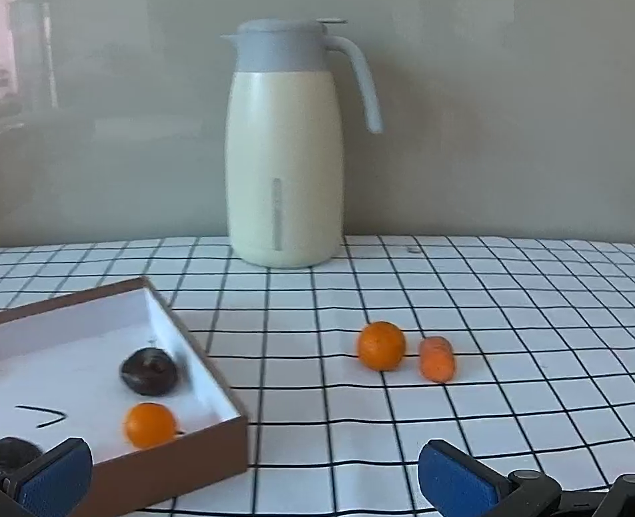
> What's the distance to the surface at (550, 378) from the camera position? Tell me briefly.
14.7 inches, roughly.
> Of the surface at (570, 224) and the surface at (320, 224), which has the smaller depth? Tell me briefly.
It's the surface at (320, 224).
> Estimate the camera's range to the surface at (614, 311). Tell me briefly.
It's about 19.0 inches away.
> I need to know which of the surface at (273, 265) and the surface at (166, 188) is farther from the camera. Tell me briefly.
That would be the surface at (166, 188).
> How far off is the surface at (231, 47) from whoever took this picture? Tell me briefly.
About 22.2 inches.
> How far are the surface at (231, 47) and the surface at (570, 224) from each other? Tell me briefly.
About 20.7 inches apart.
